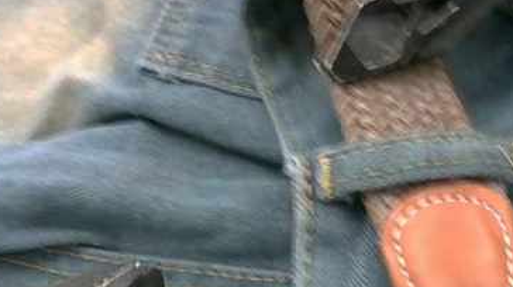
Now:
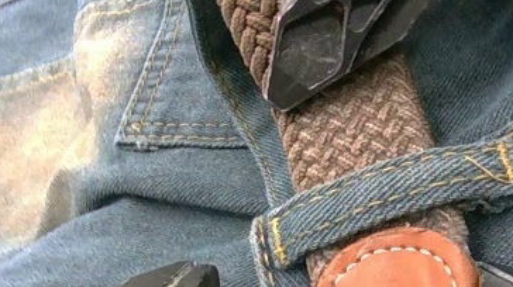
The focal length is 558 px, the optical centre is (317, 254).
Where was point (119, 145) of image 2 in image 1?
[142, 70]
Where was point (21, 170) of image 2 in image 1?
[3, 65]
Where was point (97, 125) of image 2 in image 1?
[114, 45]
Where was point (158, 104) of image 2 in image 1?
[182, 40]
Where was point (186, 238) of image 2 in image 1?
[196, 169]
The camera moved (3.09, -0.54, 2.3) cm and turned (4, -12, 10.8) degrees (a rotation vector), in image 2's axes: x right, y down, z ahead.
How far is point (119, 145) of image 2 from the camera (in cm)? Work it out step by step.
Match in image 1: (142, 70)
Lens distortion: small
Without the rotation = (142, 70) rotated by (-4, 12, -10.8) degrees = (240, 143)
Shift in x = 240 − 119 = 121 px
Pixels from centre = 240 − 317 = -77 px
Depth = (focal length × move right − pixels from centre × move ahead) ÷ shift = (558 × 3.09 − (-77) × 2.3) ÷ 121 = (1724.22 − (-177.1)) ÷ 121 = 1901.32 ÷ 121 = 15.7 cm
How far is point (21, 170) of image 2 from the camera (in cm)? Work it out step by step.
Match in image 1: (3, 65)
Lens distortion: small
Without the rotation = (3, 65) rotated by (-4, 12, -10.8) degrees = (123, 167)
Shift in x = 123 − 21 = 102 px
Pixels from centre = 123 − 317 = -194 px
Depth = (focal length × move right − pixels from centre × move ahead) ÷ shift = (558 × 3.09 − (-194) × 2.3) ÷ 102 = (1724.22 − (-446.2)) ÷ 102 = 2170.42 ÷ 102 = 21.3 cm
